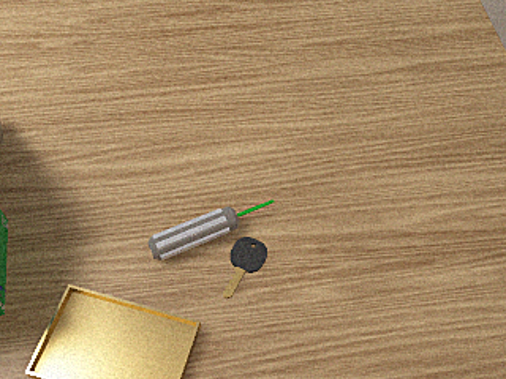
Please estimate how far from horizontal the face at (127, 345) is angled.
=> about 0°
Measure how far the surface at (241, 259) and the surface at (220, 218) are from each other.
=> about 4 cm
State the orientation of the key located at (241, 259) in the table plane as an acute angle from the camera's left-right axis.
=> about 63°
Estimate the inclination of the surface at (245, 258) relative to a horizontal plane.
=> about 0°
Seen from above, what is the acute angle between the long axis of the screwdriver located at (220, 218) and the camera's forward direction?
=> about 66°
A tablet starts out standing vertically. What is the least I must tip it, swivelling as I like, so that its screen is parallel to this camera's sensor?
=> about 58°
